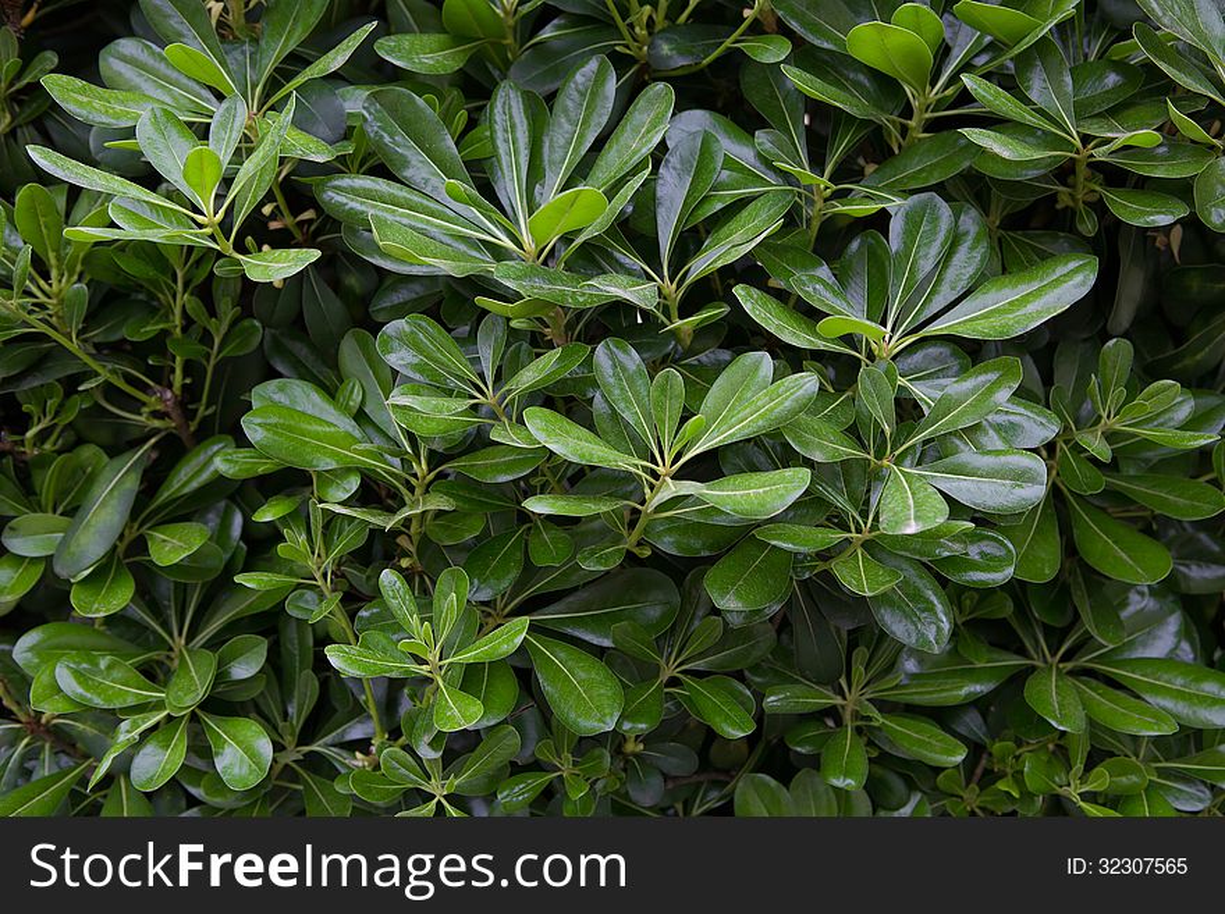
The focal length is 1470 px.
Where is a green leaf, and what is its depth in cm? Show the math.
Pixel: (1019, 299)
Endpoints: (922, 334), (1096, 267)
Size in the image = sqrt((1096 - 922)**2 + (334 - 267)**2) = 186 px
Real size ~ 7.5 cm
Distance = focal length * real size / size in the image = 1470 * 7.5 / 186 = 59.3 cm
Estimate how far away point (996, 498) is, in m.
0.559
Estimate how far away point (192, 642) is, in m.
0.691
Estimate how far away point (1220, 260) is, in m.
0.693
